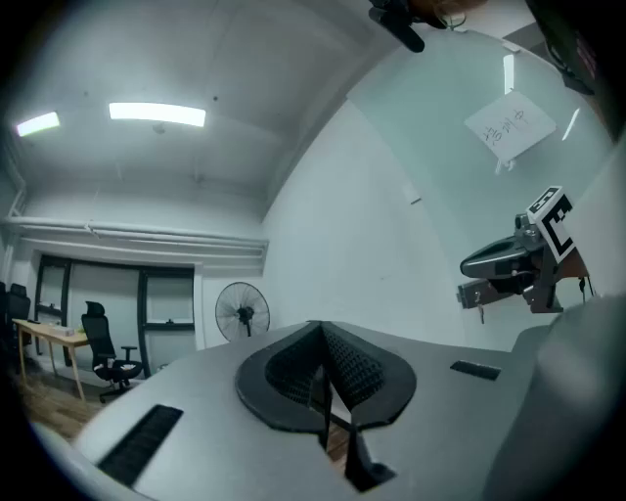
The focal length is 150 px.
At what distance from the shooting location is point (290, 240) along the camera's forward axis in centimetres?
154.4

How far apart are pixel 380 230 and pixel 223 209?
2.371 metres

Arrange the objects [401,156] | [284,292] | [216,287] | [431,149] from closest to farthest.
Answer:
[431,149]
[401,156]
[284,292]
[216,287]

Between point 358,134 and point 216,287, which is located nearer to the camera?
point 358,134

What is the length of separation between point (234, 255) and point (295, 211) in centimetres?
138.2

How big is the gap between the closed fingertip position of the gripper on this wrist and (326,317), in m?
1.009

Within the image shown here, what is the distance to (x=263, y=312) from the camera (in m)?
1.714

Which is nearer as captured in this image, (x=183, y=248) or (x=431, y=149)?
(x=431, y=149)

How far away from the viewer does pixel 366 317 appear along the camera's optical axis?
2.474 feet

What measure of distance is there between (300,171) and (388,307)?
4.909 feet

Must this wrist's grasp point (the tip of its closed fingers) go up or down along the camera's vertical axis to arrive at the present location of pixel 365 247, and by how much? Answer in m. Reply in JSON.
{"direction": "up", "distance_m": 0.069}

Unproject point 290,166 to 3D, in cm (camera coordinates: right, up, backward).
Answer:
(-41.2, 126.5, -206.7)

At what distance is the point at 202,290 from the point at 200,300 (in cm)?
16.0

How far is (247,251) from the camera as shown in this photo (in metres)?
2.332

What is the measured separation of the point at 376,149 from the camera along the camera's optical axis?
740 mm

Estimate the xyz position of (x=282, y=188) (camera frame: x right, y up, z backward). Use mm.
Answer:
(-471, 830, -1888)

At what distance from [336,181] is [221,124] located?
177.8 centimetres

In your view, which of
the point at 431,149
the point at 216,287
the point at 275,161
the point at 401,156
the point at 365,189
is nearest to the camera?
the point at 431,149

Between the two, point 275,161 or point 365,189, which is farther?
point 275,161

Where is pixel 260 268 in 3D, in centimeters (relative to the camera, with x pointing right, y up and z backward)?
(-93.4, -31.1, -235.5)

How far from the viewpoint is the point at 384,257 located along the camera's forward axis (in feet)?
2.306

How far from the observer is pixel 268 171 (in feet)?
7.602

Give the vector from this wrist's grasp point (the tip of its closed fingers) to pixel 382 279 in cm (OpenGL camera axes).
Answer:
(32.1, -9.5, -59.1)

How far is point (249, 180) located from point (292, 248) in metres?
1.787

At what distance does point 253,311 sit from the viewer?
1.667 metres

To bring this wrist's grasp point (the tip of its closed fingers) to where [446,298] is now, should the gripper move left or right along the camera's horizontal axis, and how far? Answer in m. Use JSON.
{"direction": "right", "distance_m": 0.498}

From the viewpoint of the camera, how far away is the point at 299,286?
1.352 m
